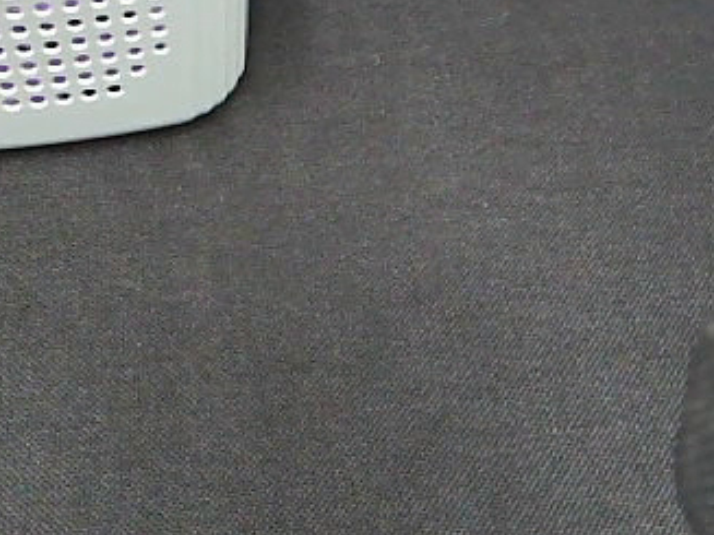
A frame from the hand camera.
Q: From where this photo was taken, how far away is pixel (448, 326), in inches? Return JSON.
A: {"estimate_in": 15.7}
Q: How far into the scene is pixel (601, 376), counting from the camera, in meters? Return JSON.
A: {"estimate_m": 0.392}
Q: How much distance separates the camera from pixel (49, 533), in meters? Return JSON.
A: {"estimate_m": 0.351}
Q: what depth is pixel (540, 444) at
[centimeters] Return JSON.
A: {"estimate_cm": 37.7}
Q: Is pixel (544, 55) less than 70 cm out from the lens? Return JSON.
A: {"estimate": true}
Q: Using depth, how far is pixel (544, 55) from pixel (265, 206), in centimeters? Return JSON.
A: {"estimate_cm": 14.5}
